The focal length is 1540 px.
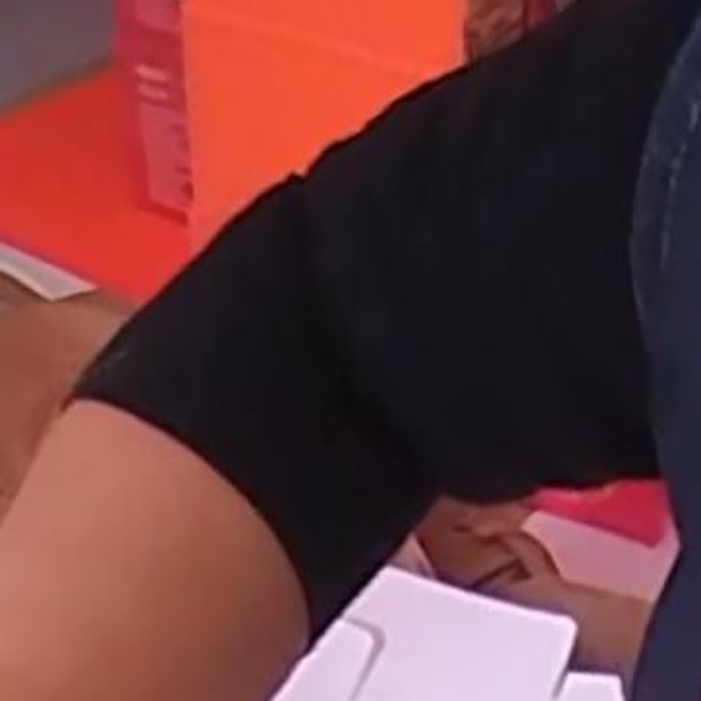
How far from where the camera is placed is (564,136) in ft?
1.033

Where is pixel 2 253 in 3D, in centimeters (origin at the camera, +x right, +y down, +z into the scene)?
(-36.3, -10.1, 160.8)

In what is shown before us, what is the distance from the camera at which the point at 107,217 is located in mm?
1692

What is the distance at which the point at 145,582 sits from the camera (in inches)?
12.79

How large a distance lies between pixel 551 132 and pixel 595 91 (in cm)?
1.4

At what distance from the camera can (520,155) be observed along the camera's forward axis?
0.322m

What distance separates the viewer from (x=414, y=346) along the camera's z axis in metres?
0.340

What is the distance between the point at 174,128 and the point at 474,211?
1.259 meters

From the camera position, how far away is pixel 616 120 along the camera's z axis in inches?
12.10

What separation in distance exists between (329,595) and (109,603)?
0.073 meters

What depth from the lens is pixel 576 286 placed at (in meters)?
0.325

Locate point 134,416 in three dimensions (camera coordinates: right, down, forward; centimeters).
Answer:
(-4.8, 1.4, 34.8)

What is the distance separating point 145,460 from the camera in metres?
0.339

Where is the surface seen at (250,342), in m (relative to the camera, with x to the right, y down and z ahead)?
(-0.023, -0.002, 0.350)

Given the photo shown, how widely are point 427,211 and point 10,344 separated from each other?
1.006m

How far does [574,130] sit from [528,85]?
0.64 inches

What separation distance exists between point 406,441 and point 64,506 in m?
0.079

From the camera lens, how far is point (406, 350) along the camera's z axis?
34.0 centimetres
